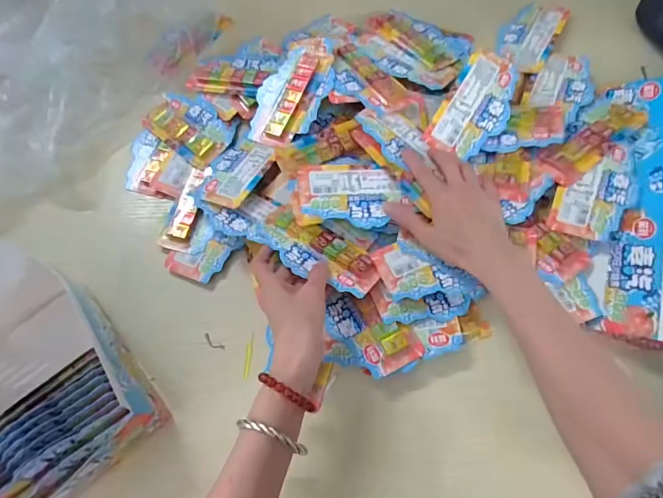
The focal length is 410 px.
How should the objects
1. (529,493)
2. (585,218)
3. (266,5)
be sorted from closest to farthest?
(529,493) < (585,218) < (266,5)

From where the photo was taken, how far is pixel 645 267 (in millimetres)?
430

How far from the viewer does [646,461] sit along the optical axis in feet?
0.906

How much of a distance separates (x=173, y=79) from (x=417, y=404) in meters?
0.549

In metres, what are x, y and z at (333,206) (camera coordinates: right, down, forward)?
(0.002, -0.047, 0.449)

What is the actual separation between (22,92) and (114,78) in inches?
4.91

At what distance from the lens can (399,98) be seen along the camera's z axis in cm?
52.2

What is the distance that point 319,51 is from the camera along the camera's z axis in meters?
0.546

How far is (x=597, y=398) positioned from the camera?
31.1 cm

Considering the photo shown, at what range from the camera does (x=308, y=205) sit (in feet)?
1.481

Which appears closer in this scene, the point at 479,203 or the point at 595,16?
the point at 479,203

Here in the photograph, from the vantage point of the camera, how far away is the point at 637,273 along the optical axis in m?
0.430

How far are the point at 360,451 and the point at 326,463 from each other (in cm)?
3.6

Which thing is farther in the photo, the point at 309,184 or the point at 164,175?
the point at 164,175

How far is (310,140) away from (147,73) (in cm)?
31.8

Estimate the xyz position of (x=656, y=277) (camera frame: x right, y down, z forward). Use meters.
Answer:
(0.331, 0.029, 0.421)

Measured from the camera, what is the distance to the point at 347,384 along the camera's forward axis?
0.438 meters

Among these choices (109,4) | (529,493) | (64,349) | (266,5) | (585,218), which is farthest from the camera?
(266,5)

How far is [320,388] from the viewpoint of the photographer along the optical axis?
43.5 cm

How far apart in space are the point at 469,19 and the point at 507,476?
0.644 metres

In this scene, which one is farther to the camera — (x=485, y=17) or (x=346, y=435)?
(x=485, y=17)

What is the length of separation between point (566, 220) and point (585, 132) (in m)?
0.126

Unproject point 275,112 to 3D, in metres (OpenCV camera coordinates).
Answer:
(-0.072, -0.176, 0.533)
